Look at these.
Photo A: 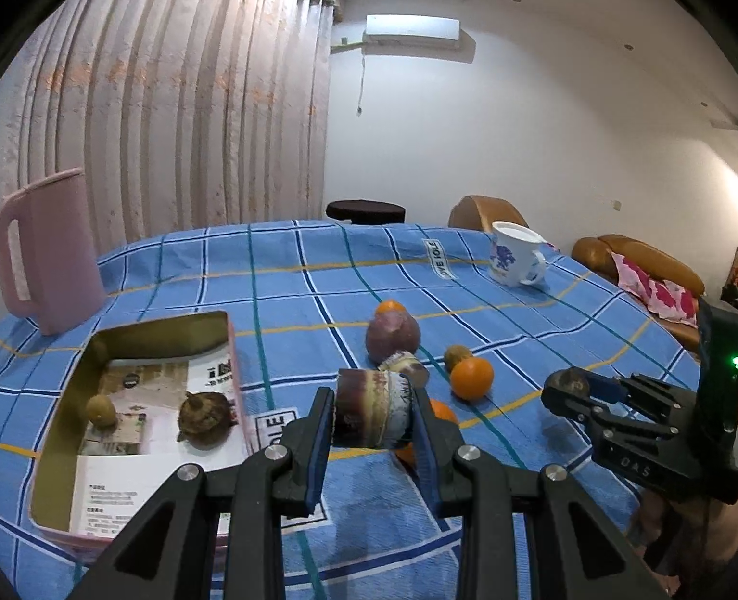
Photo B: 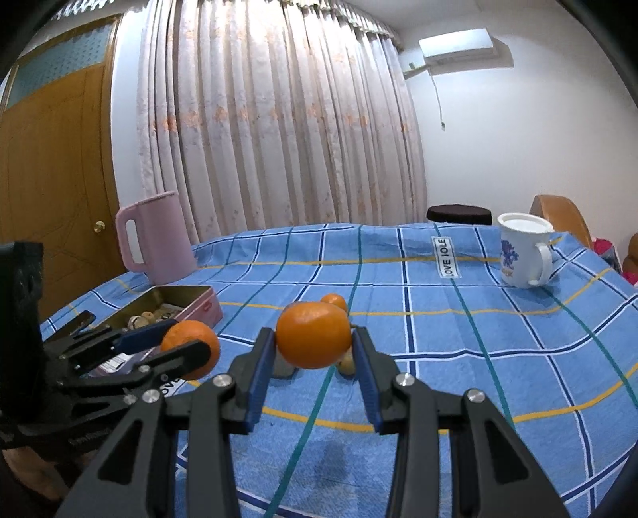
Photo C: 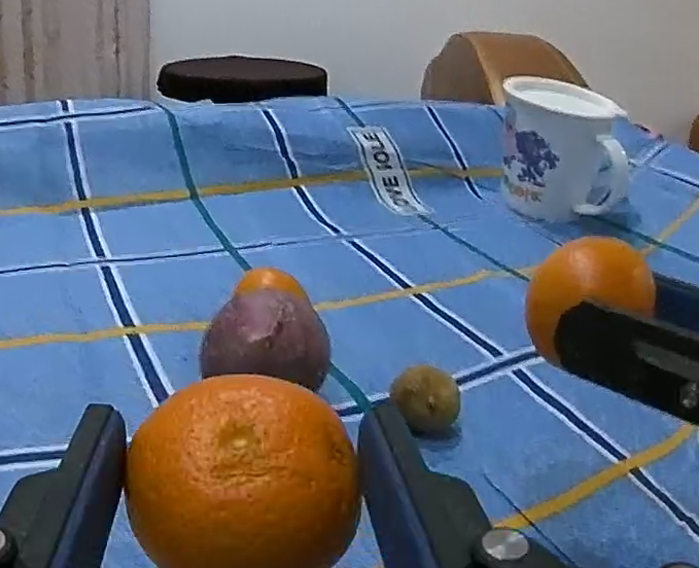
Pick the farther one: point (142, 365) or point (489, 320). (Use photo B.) point (489, 320)
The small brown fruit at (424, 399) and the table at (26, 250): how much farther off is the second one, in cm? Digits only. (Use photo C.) 10.5
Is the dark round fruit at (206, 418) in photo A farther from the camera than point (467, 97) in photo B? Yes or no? no
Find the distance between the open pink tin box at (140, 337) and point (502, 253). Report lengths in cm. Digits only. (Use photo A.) 52.6
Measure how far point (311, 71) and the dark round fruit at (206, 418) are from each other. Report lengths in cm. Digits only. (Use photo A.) 254.4
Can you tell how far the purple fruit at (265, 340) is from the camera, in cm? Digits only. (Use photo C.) 21.9
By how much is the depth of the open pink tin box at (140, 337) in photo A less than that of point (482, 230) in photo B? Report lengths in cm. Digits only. 16.0
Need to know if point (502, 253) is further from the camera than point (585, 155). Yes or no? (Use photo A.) no
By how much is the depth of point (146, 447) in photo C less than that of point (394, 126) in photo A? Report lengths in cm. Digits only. 220.3
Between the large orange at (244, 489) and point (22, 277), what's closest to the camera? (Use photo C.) large orange at (244, 489)
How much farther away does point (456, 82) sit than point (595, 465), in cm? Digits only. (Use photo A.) 184.5
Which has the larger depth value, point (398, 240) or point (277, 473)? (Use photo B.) point (398, 240)
